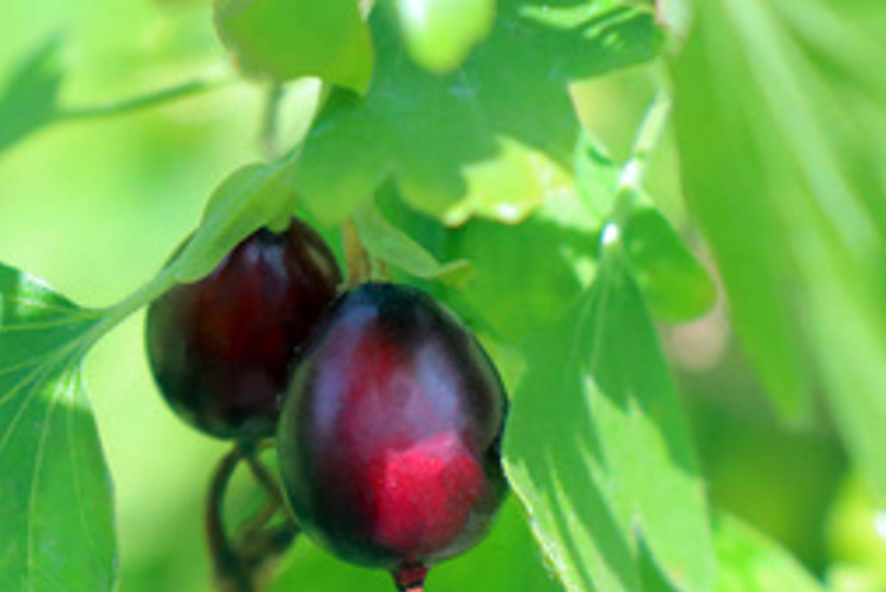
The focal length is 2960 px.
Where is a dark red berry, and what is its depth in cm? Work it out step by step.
Location: (393, 432)
Endpoints: (386, 285), (400, 579)
Size in pixels = √((400 - 386)² + (579 - 285)²) = 294 px
Real size ≈ 1.2 cm
Distance from the camera = focal length · real size / size in pixels = 2960 · 1.2 / 294 = 12.1 cm
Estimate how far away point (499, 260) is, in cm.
13.6
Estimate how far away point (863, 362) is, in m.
0.150
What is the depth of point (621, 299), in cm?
13.4
